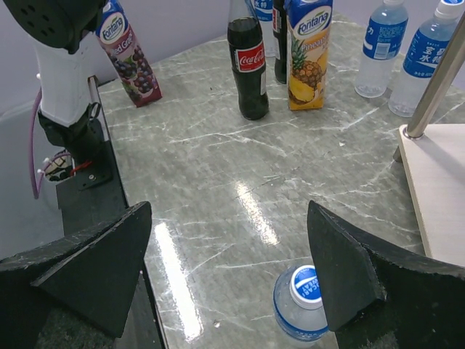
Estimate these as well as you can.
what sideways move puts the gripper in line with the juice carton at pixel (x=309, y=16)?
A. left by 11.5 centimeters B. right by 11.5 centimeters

B. right by 11.5 centimeters

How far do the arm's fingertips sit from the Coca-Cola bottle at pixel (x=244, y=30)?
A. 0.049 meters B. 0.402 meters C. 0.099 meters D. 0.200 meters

B. 0.402 meters

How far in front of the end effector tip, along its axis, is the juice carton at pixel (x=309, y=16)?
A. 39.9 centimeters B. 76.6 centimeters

A. 39.9 centimeters

